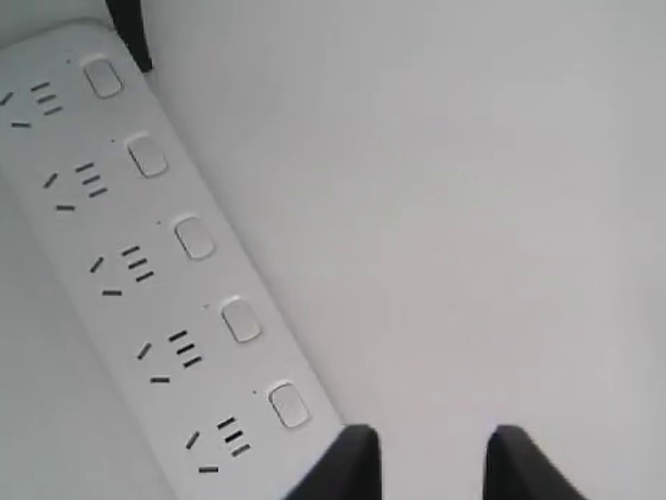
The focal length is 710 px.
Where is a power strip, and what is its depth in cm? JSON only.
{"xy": [216, 380], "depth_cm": 29.7}
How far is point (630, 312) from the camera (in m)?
0.359
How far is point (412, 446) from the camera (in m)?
0.328
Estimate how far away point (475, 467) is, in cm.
33.1
